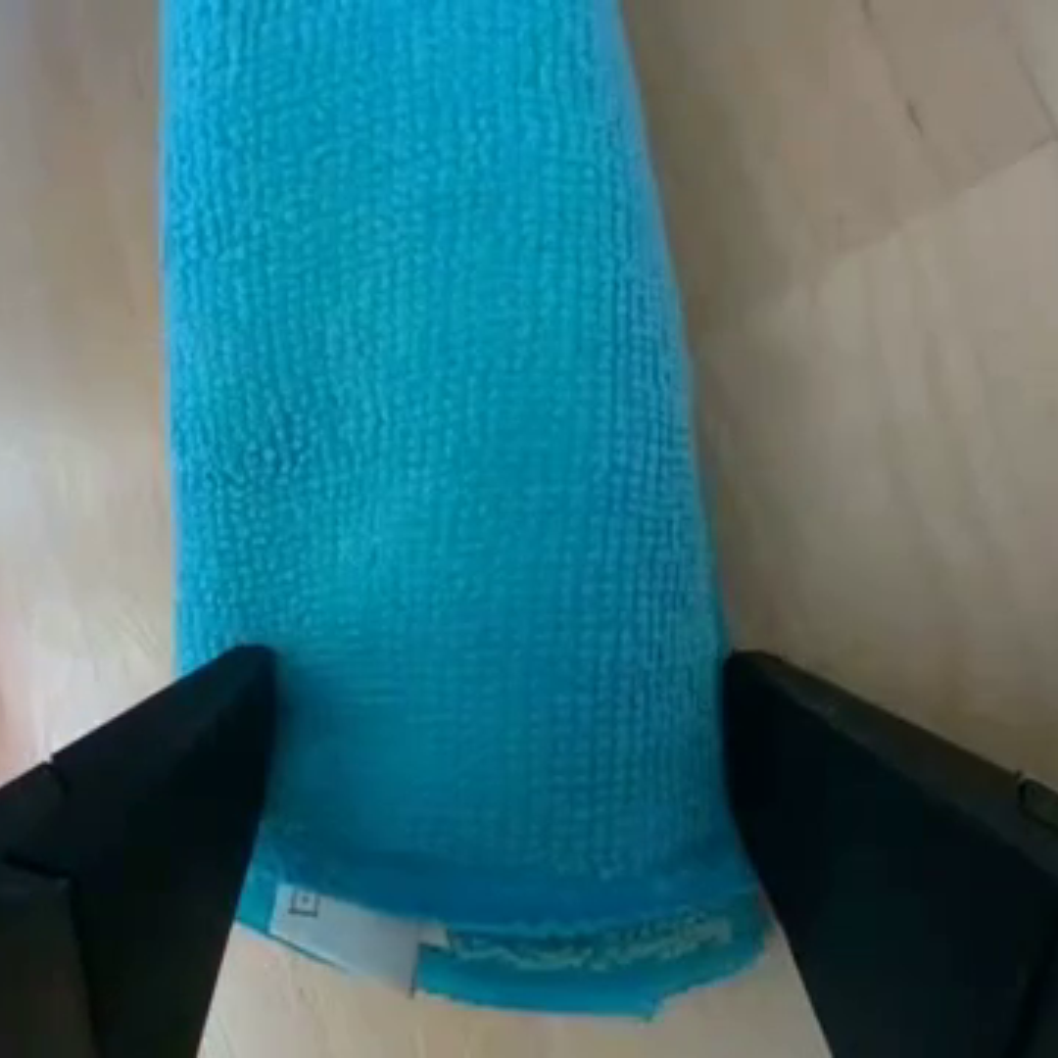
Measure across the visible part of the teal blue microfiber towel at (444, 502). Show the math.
True size ≈ 6.2 cm
Edge pixels: (181, 538), (694, 468)
Apparent size = √((694 - 181)² + (538 - 468)²) = 518 px
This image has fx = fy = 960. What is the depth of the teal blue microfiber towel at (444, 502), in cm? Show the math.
Depth = focal length × true size / apparent size = 960 × 6.2 / 518 = 11.5 cm
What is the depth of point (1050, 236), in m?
0.084
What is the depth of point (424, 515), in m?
0.107
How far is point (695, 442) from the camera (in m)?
0.107
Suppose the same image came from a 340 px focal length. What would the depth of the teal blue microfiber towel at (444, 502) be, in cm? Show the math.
Depth = focal length × true size / apparent size = 340 × 6.2 / 518 = 4.1 cm
